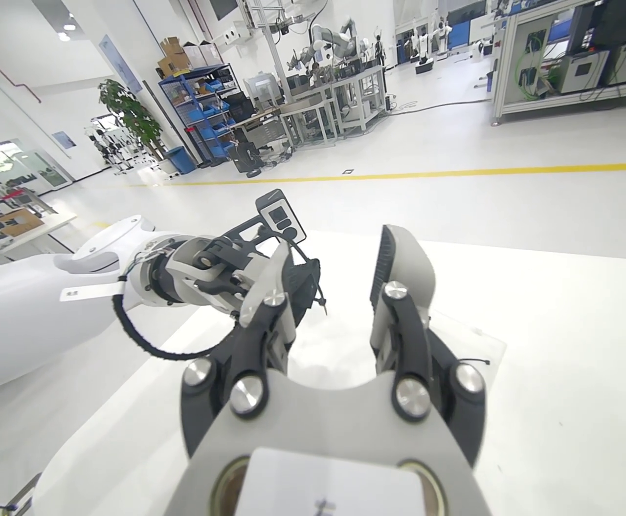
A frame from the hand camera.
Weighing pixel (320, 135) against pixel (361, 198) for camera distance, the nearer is pixel (361, 198).
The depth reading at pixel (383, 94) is 3.85 metres.
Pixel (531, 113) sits 2.43 metres from the camera.
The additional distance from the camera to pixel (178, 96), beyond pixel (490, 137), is 1.66 metres.
